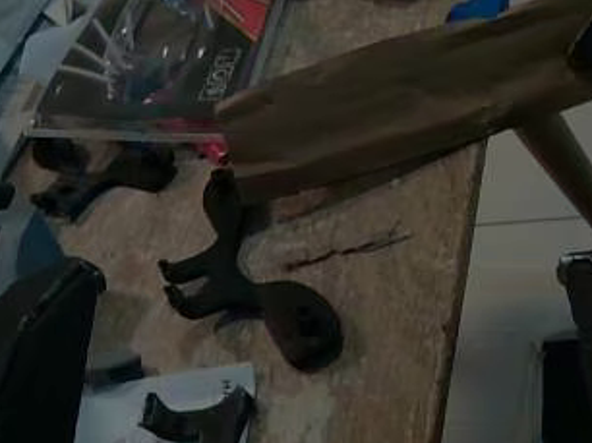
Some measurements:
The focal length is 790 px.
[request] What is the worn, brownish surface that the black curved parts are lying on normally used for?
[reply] Working or putting things on
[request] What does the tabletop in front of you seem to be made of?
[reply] It seems to be made of wood, with a worn, scuffed surface.
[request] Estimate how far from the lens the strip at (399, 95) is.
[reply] 0.296 metres
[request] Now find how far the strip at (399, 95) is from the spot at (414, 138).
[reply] 0.018 metres
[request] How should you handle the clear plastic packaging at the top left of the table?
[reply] Grip it gently by an edge so that you don't crush or crack the thin plastic.
